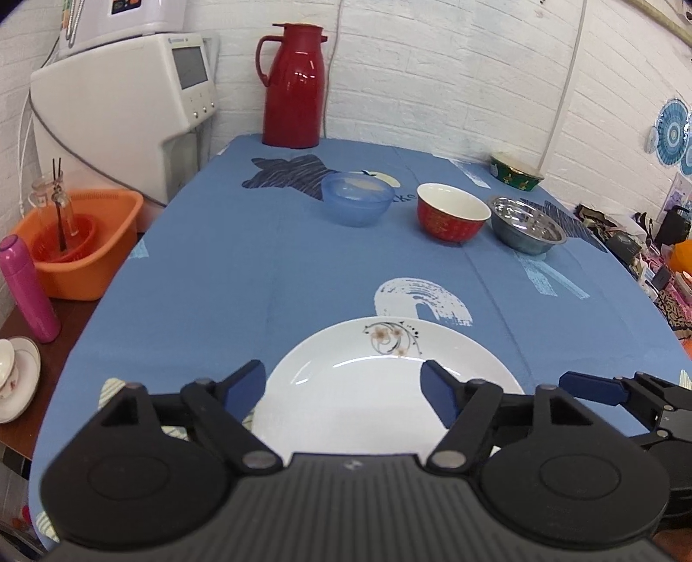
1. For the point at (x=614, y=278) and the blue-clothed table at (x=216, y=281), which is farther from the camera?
The point at (x=614, y=278), it's more distant.
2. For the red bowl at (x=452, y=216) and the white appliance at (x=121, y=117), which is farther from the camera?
The white appliance, it's more distant.
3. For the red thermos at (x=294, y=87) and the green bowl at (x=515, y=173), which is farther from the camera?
The green bowl, it's more distant.
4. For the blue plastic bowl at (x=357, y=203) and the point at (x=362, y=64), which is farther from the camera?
The point at (x=362, y=64), it's more distant.
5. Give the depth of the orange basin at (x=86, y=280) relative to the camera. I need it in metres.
Roughly 0.405 metres.
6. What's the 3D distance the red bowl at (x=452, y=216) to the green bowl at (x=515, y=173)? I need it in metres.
I'd say 0.471 metres.
